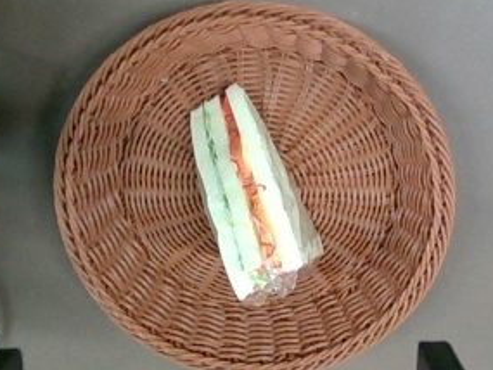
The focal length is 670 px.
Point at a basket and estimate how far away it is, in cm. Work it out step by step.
Location: (127, 261)
Endpoints: (54, 190), (454, 190)
Size in pixels = 454 - 54 = 400 px
Real size ≈ 29.2 cm
Depth = focal length * real size / size in pixels = 670 * 29.2 / 400 = 48.9 cm
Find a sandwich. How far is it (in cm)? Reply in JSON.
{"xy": [251, 194], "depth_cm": 44.9}
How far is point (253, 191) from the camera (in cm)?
45.0
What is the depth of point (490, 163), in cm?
54.0
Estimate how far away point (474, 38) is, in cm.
51.3
